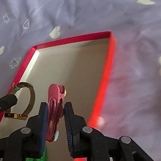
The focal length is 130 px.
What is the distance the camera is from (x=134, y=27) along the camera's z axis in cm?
20.1

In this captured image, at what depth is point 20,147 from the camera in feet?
0.192

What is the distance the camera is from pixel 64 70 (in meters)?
0.241

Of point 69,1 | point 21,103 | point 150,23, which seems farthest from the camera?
point 69,1

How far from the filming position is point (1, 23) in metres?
0.438

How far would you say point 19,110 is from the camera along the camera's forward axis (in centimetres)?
24.5

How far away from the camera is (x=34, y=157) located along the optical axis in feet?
0.206

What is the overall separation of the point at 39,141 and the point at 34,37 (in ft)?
1.109

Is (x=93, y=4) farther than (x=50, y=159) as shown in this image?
Yes

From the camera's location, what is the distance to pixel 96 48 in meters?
0.223

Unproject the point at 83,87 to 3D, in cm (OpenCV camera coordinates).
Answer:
(0.5, 1.1, 20.2)

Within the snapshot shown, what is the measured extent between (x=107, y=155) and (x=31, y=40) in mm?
366

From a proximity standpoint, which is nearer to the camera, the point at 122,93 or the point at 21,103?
the point at 122,93

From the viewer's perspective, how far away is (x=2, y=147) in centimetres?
5.9

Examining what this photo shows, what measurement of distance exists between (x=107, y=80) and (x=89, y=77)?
3.9cm

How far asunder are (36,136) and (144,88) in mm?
144

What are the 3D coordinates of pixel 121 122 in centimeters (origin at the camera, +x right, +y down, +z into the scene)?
(5.4, 5.3, 15.0)
